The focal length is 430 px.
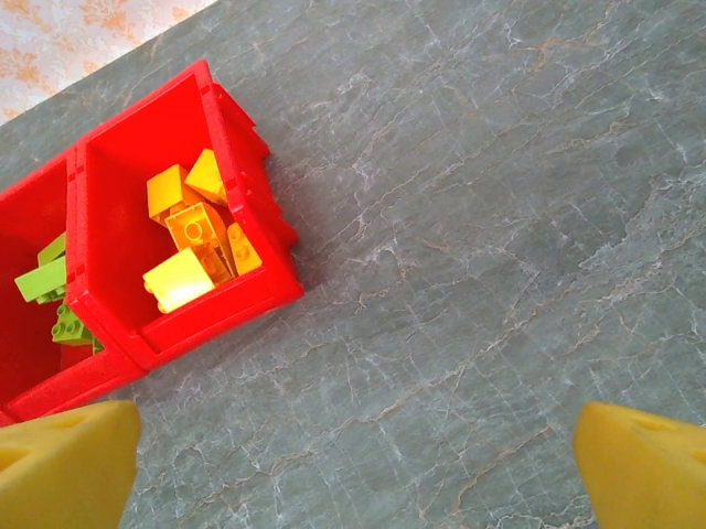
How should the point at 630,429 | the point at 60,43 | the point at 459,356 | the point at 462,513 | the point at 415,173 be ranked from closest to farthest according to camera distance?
the point at 630,429, the point at 462,513, the point at 459,356, the point at 415,173, the point at 60,43

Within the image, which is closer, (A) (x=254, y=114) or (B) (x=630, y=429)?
(B) (x=630, y=429)

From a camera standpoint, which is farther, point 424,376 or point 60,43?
point 60,43

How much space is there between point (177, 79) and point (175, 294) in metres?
0.155

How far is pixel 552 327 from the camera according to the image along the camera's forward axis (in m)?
0.229

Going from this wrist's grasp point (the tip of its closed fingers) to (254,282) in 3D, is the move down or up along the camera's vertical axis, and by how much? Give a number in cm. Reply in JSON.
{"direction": "up", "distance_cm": 2.2}

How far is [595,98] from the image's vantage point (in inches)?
10.52

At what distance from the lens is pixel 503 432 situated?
8.62 inches

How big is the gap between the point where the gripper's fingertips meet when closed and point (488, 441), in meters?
0.154

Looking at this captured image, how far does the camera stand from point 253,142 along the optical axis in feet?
1.081

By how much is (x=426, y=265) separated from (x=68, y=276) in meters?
0.225

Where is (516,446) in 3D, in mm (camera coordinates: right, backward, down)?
(80, -215, 93)

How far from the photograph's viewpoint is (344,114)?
0.341 metres

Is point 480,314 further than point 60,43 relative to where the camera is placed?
No

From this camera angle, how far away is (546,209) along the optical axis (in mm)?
253

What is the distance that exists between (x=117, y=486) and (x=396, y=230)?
223 millimetres

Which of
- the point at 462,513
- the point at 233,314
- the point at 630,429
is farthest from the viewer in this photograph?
the point at 233,314

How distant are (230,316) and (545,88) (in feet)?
0.827

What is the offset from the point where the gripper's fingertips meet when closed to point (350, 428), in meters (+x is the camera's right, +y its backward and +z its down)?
(-0.005, -0.155, 0.062)

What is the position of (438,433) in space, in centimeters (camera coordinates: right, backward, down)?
(4.3, -23.0, 9.3)

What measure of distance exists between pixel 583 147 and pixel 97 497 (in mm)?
281

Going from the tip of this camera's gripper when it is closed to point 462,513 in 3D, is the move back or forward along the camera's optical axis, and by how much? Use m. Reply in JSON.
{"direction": "forward", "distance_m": 0.119}

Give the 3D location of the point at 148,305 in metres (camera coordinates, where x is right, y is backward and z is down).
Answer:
(-0.149, -0.307, 0.032)

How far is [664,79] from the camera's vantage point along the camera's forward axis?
0.837ft

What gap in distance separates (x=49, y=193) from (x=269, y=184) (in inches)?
7.04

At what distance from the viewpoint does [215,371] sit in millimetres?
297

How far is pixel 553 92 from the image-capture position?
0.280 metres
